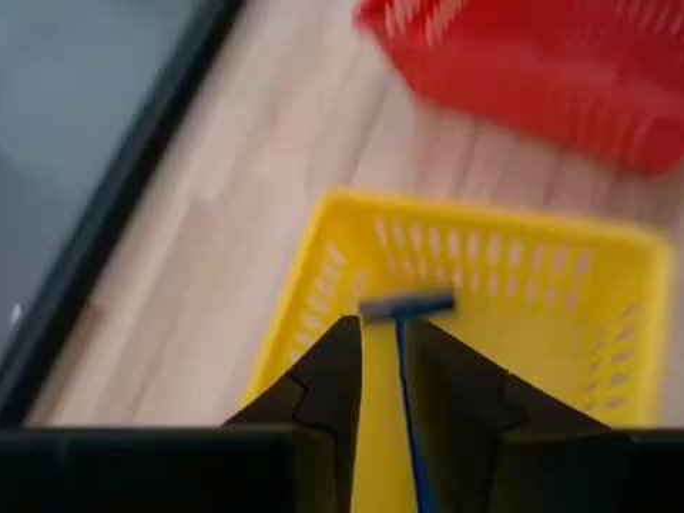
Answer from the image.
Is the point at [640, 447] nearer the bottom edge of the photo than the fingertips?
Yes.
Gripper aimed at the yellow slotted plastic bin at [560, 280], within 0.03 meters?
No.
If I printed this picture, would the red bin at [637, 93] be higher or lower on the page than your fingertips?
Higher.
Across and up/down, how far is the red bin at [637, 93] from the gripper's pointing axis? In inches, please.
right by 3.4, up by 2.2
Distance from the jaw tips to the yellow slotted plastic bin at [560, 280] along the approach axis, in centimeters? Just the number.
5.2
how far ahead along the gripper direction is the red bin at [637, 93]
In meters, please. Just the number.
0.063
